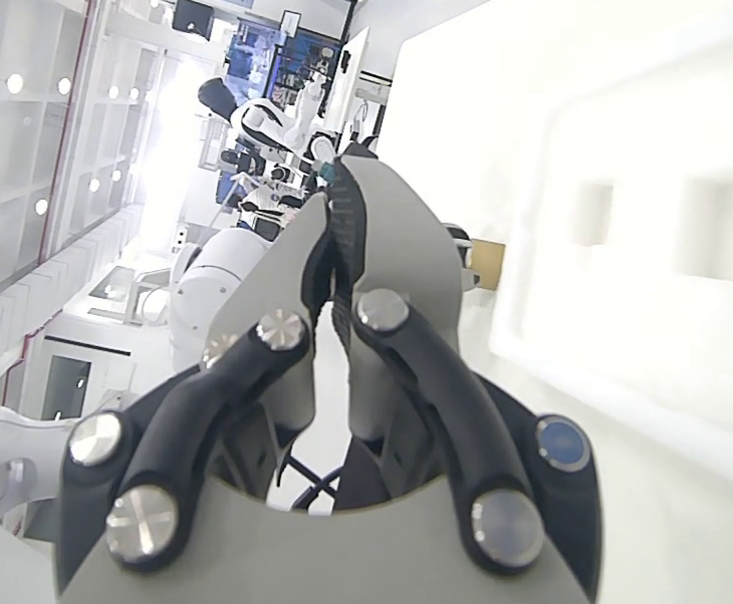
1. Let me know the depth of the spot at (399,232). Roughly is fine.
About 0.10 meters
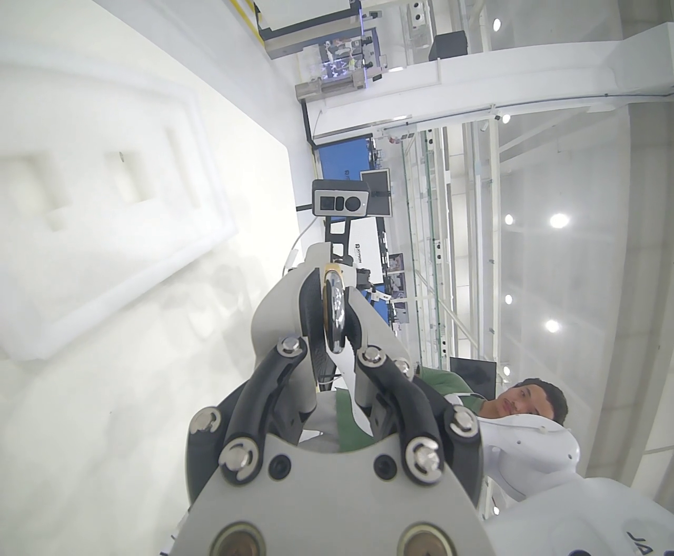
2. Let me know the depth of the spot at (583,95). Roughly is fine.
About 2.64 meters
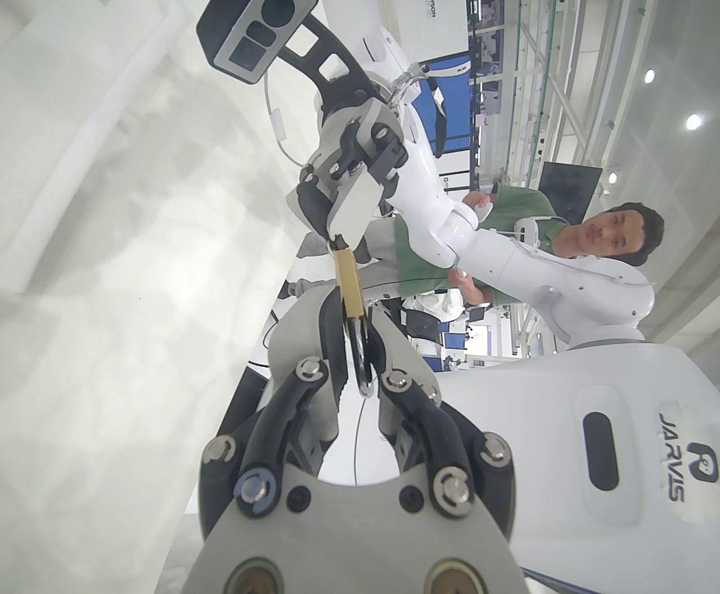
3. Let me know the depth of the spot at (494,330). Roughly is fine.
About 4.64 meters
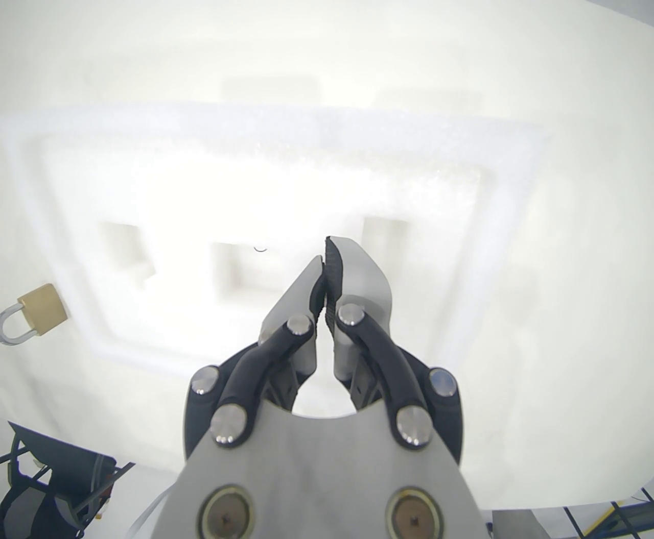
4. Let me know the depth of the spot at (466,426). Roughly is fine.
About 0.27 meters
